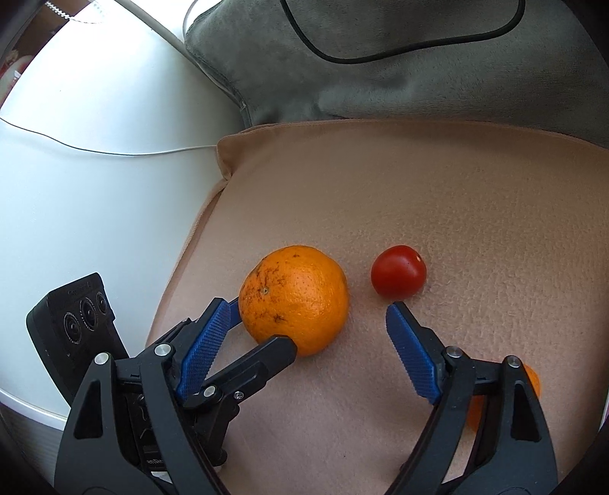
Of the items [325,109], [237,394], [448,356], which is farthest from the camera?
[325,109]

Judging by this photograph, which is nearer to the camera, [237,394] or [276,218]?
[237,394]

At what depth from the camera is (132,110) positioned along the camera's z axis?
193 millimetres

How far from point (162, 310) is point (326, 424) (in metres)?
0.267

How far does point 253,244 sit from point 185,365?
16.8 cm

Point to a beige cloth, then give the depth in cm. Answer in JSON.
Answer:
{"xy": [457, 209], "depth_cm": 13.1}

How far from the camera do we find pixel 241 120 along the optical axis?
1.006 feet

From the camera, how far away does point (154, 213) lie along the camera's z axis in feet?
0.834

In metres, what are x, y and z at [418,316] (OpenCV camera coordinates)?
(0.066, 0.045, 0.121)

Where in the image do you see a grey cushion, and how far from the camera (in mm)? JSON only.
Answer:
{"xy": [419, 57], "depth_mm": 113}

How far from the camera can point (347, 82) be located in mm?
177

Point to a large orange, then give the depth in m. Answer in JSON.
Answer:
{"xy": [295, 297], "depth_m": 0.118}

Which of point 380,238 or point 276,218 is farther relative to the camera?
point 276,218

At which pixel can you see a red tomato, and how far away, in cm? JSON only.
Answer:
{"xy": [398, 271], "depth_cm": 11.9}

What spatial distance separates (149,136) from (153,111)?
1.33 inches

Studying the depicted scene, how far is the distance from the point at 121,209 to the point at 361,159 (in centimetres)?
27.5

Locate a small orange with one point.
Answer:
[533, 381]

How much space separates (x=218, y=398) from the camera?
0.082m

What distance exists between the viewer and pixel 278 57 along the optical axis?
0.179m

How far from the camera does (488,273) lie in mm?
105

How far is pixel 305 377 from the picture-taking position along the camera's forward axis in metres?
0.142

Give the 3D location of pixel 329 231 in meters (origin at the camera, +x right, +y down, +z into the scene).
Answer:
(0.018, -0.007, 0.183)
